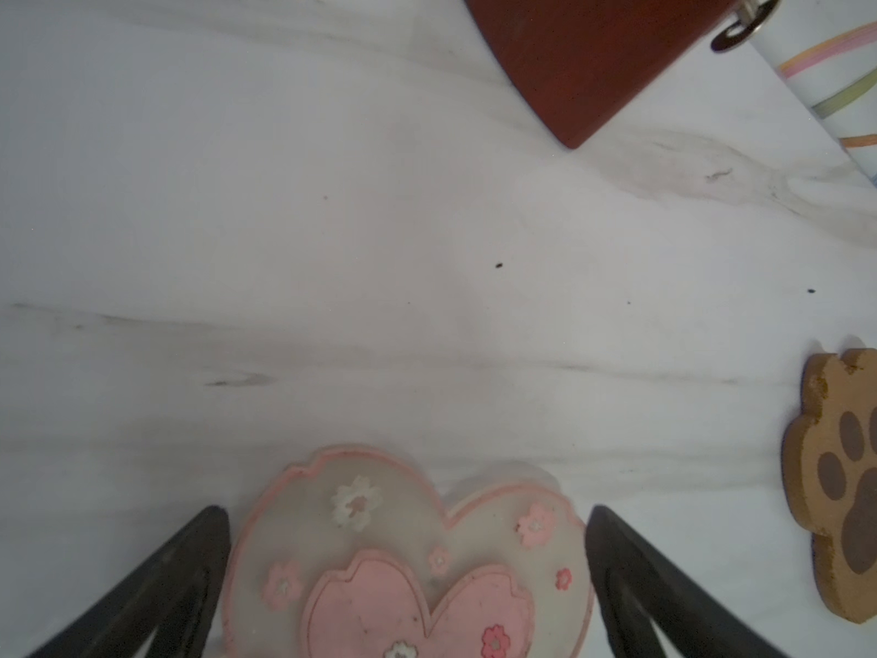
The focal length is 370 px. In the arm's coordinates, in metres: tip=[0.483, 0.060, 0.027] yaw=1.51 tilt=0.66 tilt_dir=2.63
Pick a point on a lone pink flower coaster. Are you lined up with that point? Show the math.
Lone pink flower coaster: at (400, 574)
Going straight down, the gripper lands at: (384, 506)
Offset right in the image ≈ 0.005 m
Offset up in the image ≈ -0.019 m
Image right, in the arm's axes = (cos(yaw), sin(yaw)) = (cos(1.51), sin(1.51)) = (0.061, 0.998)
Image up, in the arm's axes = (-sin(yaw), cos(yaw)) = (-0.998, 0.061)
Move = offset right × image right + offset up × image up = 0.005 × (0.061, 0.998) + (-0.019) × (-0.998, 0.061) = (0.019, 0.004) m
Goal = tip + move = (0.483, 0.060) + (0.019, 0.004) = (0.502, 0.064) m
Distance to move = √(0.019² + 0.004²) = 0.019 m
Lined up (within 0.02 m)? 0.019 < 0.02, so yes
